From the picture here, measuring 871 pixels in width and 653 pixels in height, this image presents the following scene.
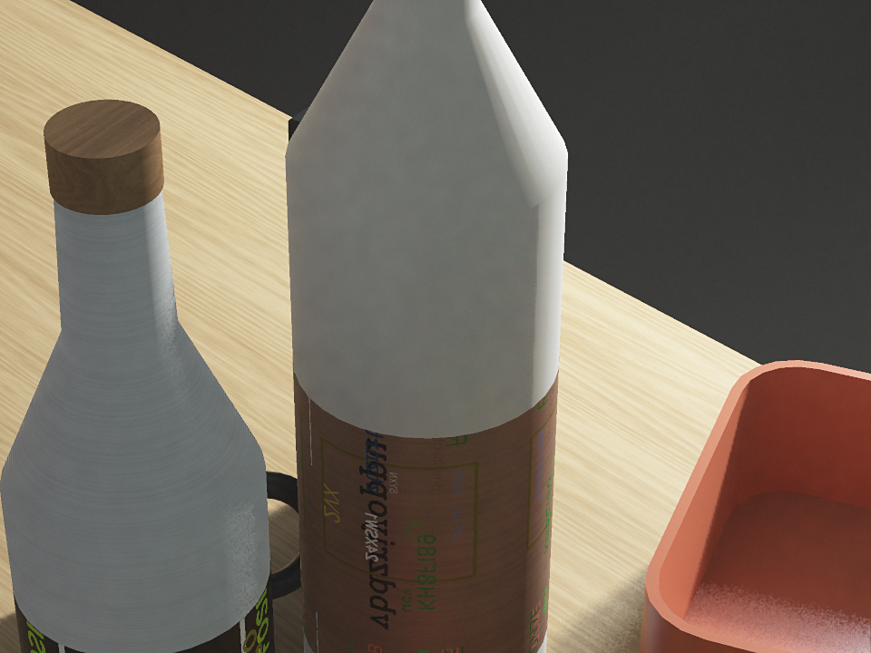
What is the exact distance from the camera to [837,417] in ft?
3.023

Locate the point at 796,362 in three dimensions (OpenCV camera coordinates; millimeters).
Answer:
(142, 14, 915)

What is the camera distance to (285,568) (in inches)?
34.23

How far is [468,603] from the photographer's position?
2.542ft

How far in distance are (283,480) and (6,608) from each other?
133 mm

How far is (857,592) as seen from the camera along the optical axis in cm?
89.9

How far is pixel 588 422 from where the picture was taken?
991mm

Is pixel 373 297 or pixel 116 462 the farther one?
pixel 373 297

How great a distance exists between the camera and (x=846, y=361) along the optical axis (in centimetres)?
227.2

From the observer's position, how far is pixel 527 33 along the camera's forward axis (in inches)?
111.01

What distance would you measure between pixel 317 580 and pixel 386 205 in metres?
0.164

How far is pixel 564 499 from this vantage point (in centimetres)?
94.9

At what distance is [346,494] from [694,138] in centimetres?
190.9

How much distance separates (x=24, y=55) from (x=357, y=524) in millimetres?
571

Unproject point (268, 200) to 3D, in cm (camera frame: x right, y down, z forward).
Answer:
(-8.2, -6.1, 113.4)

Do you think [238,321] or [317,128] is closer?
[317,128]

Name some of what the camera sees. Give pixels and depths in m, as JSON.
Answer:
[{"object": "bottle", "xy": [130, 432], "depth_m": 0.628}]

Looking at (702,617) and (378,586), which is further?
(702,617)
